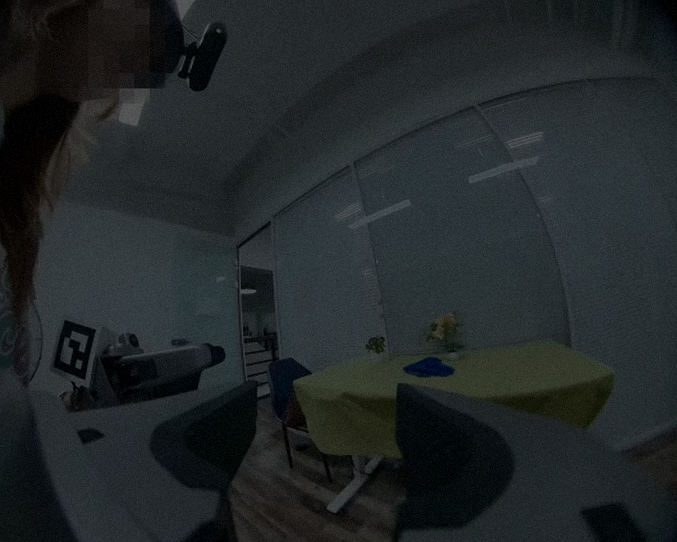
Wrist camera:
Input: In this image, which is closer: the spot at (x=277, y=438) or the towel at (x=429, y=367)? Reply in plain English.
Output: Between the spot at (x=277, y=438) and the towel at (x=429, y=367), the one more in the foreground is the towel at (x=429, y=367).
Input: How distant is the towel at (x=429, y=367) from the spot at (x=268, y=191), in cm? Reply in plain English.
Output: The 3D distance between the spot at (x=268, y=191) and the towel at (x=429, y=367) comes to 250 centimetres.
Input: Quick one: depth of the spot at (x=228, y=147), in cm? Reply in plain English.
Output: Measured from the camera, the spot at (x=228, y=147) is 215 centimetres away.
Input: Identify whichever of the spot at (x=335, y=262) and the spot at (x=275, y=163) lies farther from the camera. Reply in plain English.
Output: Of the spot at (x=335, y=262) and the spot at (x=275, y=163), the one with the larger depth is the spot at (x=275, y=163).
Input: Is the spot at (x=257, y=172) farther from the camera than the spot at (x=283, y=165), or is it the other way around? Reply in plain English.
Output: As for the spot at (x=257, y=172) and the spot at (x=283, y=165), the farther away is the spot at (x=257, y=172).
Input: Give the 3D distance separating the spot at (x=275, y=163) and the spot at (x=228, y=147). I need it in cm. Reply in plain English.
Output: Going straight from the spot at (x=275, y=163) to the spot at (x=228, y=147) covers 70 centimetres.
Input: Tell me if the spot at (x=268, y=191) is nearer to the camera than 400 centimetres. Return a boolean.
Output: True
